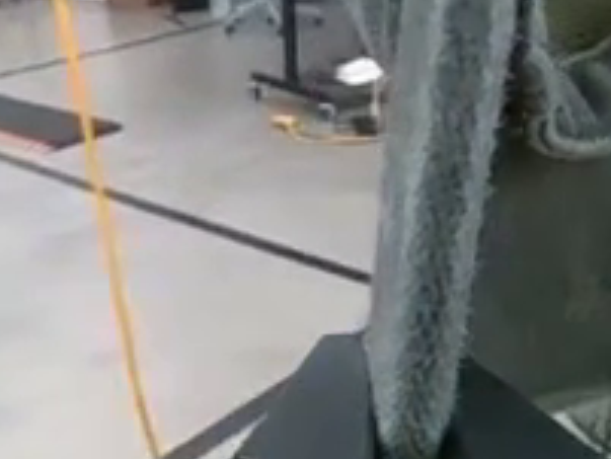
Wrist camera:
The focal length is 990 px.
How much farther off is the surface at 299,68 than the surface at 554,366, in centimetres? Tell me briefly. That's about 441 centimetres.
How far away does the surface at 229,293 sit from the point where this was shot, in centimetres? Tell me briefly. 287 centimetres.
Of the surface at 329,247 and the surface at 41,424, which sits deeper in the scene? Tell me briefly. Probably the surface at 329,247.
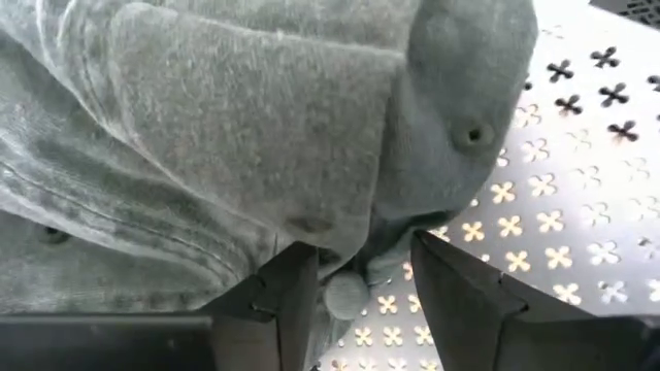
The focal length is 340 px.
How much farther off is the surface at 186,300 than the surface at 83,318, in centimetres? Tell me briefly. That's about 7 centimetres.
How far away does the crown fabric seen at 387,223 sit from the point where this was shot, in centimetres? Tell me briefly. 10 centimetres.
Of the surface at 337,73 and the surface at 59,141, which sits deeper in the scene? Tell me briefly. Probably the surface at 59,141.
